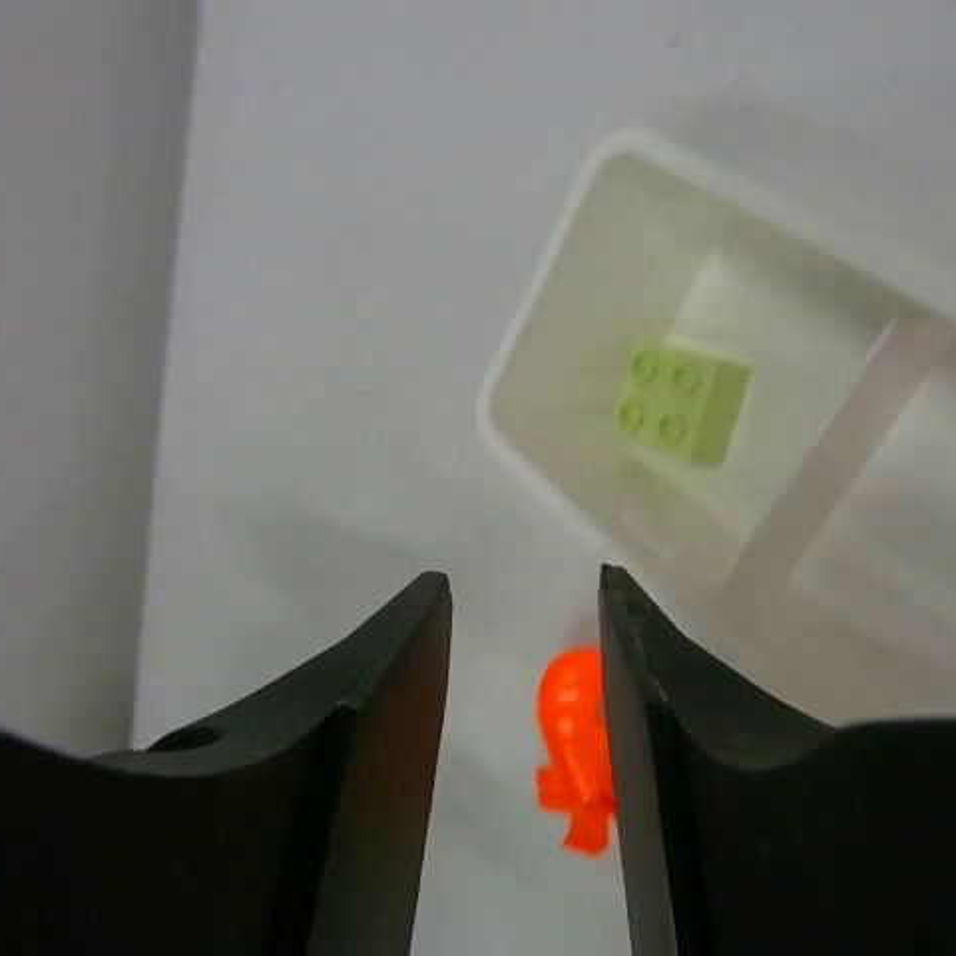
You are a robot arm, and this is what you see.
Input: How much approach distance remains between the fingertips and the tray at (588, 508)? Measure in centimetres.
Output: 4.9 centimetres.
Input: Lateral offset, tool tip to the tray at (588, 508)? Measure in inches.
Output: Right by 0.6 inches.
